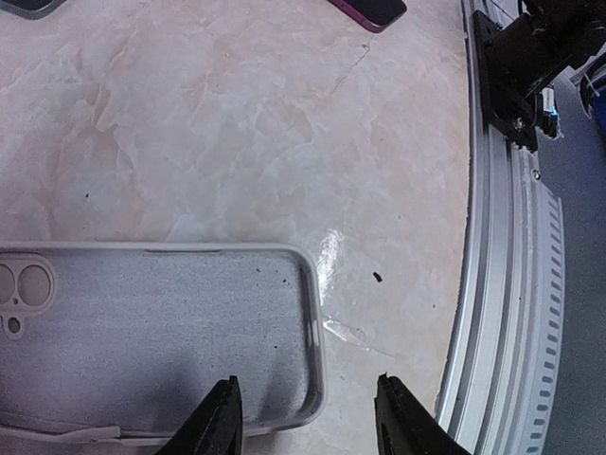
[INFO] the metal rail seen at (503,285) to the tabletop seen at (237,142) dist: 18 cm
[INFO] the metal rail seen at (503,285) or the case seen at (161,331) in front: The case
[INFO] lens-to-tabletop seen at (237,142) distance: 15 cm
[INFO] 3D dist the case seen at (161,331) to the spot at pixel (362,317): 9 cm
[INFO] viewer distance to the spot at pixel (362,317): 15 cm
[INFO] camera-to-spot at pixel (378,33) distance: 22 cm
